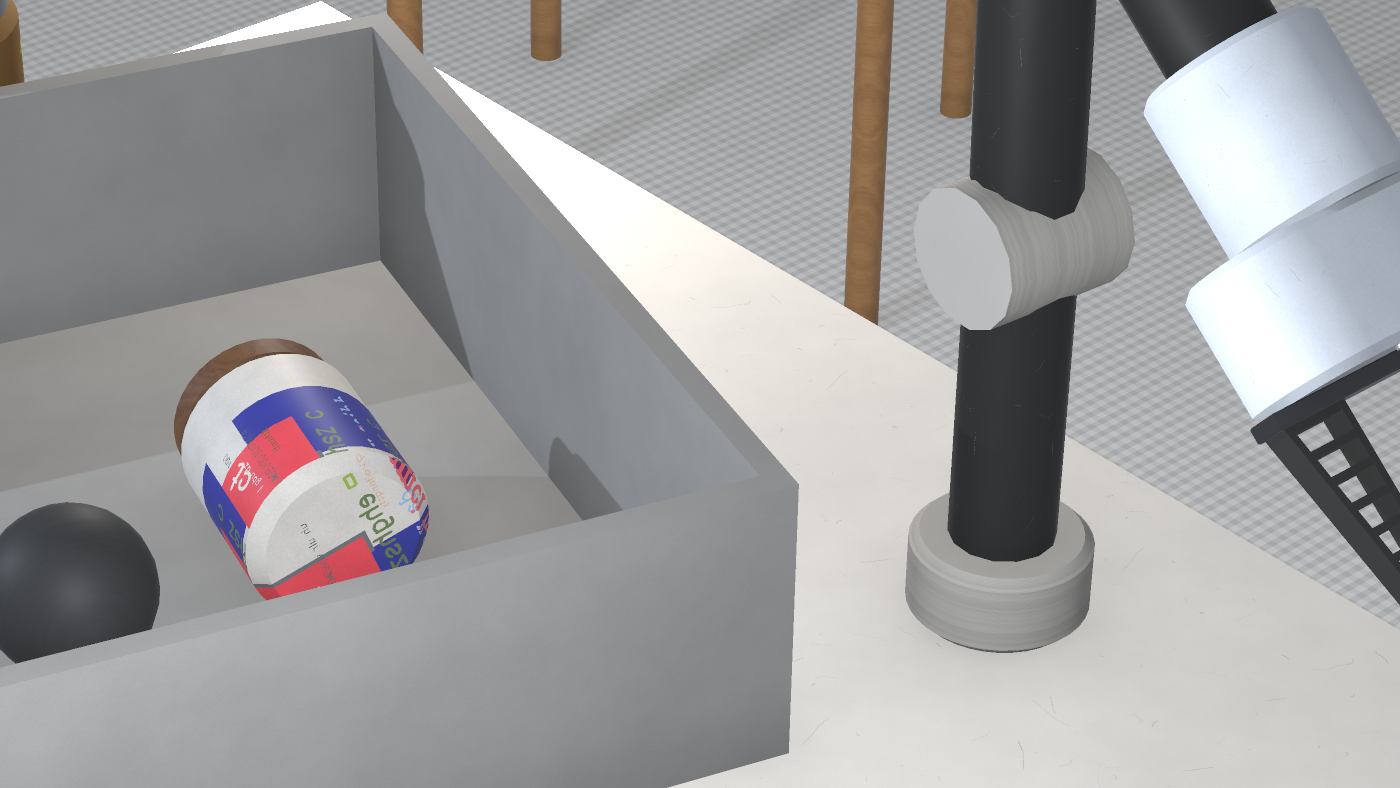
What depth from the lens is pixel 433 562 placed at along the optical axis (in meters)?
1.253

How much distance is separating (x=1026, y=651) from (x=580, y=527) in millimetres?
227

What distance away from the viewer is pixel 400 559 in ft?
4.646

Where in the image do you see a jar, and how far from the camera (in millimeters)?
(296, 469), 1381 millimeters

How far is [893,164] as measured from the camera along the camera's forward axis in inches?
125.51

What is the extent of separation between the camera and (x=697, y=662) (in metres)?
1.318

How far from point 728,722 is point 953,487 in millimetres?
138

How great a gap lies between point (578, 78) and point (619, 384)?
1926mm

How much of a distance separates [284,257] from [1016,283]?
429 millimetres

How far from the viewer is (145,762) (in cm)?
123.2

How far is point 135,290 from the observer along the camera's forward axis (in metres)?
1.603

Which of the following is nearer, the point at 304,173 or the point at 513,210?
the point at 513,210

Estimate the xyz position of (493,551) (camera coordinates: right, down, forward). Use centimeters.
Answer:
(-7.1, 5.4, 125.9)

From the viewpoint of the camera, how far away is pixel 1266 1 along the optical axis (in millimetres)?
1203

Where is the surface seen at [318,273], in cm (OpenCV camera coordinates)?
(-17.0, -5.4, 164.0)

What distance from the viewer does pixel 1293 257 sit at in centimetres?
115.8

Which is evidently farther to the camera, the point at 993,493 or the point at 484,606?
the point at 993,493

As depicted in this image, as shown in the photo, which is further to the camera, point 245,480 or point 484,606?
point 245,480
